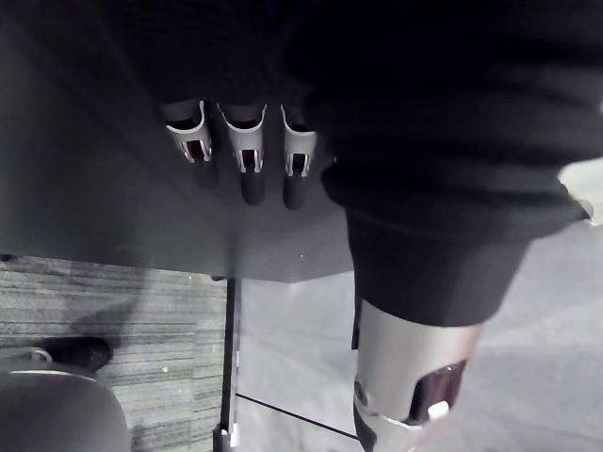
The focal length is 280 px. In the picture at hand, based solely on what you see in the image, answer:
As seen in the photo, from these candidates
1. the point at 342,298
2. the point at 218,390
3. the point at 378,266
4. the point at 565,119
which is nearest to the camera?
the point at 565,119

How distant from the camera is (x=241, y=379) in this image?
0.782 metres

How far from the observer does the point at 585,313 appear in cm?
24.2

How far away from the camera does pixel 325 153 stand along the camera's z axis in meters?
0.129

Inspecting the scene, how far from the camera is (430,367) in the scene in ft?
0.248

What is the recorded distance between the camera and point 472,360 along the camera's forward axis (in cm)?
31.0

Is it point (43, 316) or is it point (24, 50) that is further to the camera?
point (43, 316)

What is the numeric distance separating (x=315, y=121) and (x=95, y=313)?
2.457 feet

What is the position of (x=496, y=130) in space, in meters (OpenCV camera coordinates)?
(0.034, -0.019, 0.053)

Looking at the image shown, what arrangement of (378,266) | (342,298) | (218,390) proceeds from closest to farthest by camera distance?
(378,266) → (342,298) → (218,390)

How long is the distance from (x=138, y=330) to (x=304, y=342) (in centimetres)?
40.3

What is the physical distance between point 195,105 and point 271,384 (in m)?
0.705

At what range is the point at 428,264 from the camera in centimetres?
6.5

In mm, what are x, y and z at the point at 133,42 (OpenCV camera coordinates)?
(-38, -41, 61)

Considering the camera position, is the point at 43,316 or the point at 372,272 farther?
the point at 43,316

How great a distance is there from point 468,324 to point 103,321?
763 millimetres

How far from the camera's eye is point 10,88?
0.090 metres

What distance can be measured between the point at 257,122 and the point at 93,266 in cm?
69.5

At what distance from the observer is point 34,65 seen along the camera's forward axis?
8.2cm

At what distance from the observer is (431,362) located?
2.94 inches

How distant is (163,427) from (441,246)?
0.843 meters

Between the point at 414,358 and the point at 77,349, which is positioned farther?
the point at 77,349

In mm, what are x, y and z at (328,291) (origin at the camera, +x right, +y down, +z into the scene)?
(36, 104, 531)
